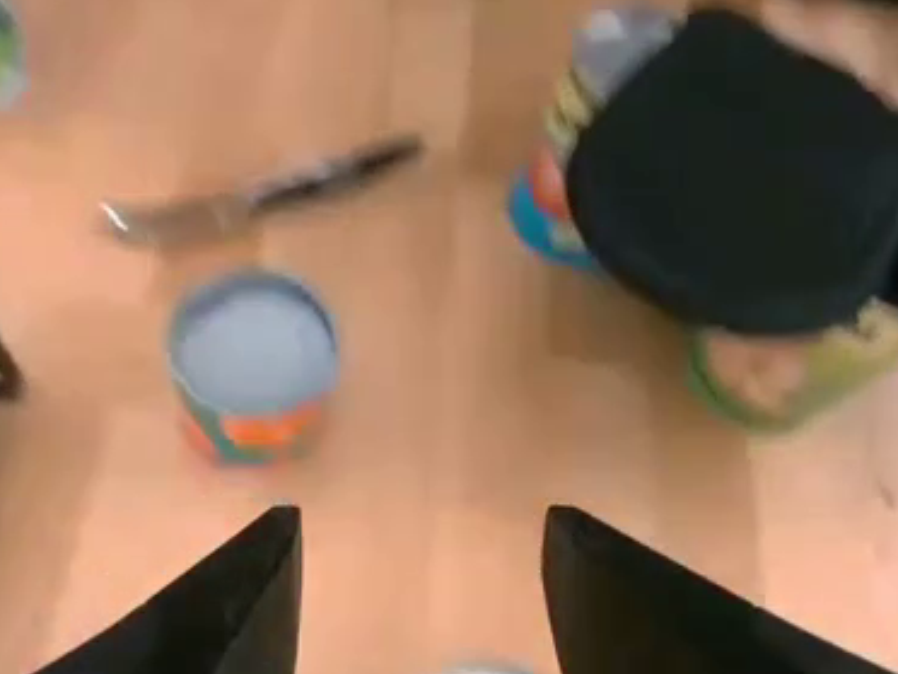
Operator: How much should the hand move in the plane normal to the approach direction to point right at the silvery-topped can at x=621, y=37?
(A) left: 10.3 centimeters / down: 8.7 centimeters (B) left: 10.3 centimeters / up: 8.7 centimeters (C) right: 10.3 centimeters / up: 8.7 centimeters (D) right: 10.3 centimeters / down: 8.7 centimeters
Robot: C
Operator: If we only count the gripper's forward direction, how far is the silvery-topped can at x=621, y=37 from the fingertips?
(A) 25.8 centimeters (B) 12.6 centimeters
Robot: A
